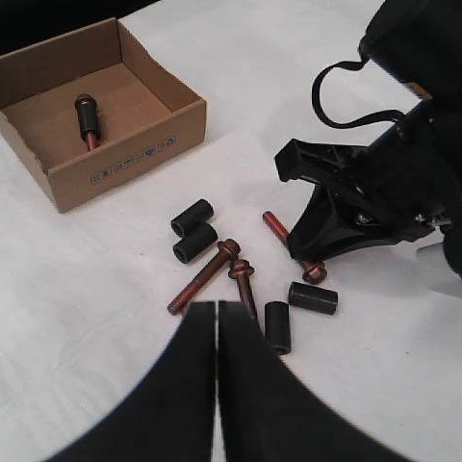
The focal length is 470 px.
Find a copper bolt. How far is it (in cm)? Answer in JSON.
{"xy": [228, 247], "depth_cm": 36.5}
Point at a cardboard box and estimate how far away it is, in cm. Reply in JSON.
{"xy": [28, 89], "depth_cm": 46.1}
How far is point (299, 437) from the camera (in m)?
0.063
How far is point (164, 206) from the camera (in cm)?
40.5
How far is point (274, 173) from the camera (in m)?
0.437
